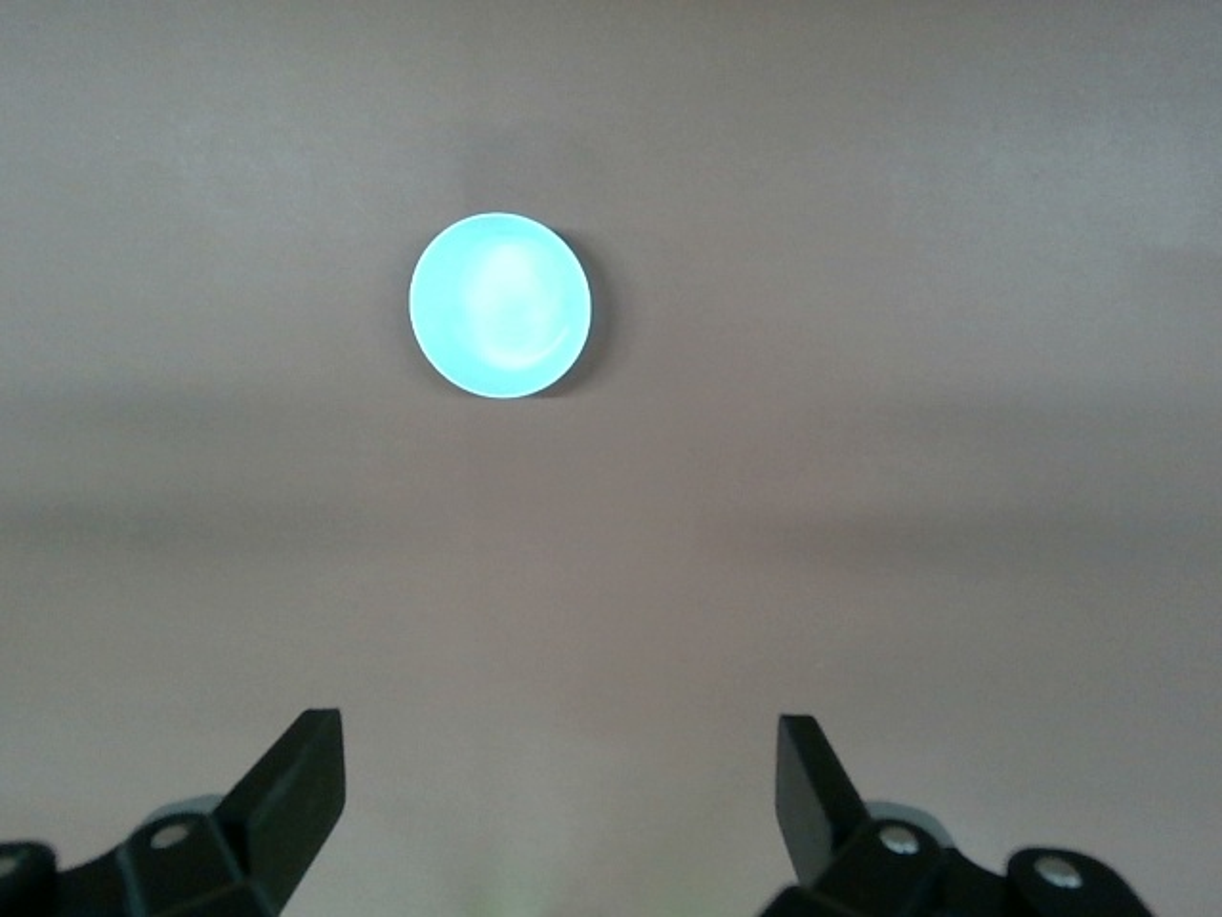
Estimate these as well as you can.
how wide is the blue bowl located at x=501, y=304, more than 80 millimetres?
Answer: Yes
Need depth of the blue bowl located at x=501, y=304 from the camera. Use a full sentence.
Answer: From the lens, the blue bowl located at x=501, y=304 is about 526 millimetres away.
